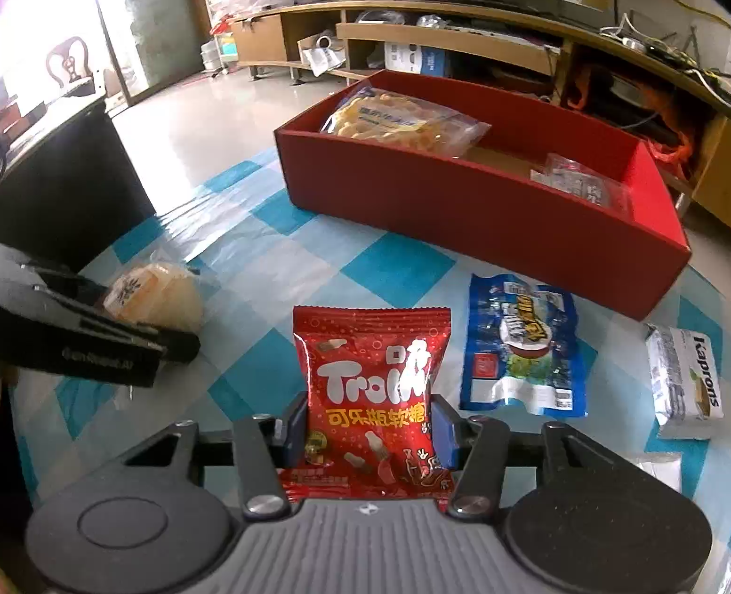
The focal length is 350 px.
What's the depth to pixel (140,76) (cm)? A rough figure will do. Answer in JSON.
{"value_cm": 178}
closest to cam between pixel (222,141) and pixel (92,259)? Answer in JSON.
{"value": "pixel (92,259)"}
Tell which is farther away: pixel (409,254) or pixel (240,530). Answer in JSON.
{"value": "pixel (409,254)"}
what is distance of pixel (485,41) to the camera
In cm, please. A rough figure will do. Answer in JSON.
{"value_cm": 65}
